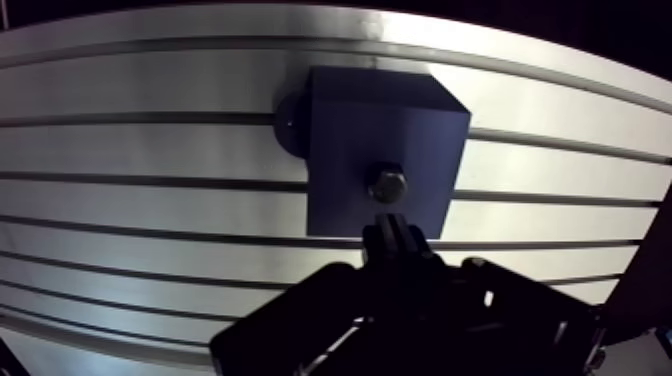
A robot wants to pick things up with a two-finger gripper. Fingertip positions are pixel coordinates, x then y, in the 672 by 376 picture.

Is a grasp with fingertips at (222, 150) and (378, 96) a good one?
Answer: No

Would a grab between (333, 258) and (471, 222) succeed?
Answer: No

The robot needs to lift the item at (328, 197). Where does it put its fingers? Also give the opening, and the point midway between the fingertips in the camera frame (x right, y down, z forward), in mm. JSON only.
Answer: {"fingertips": [[393, 65], [393, 212]], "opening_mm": 85, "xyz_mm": [38, -24, 196]}

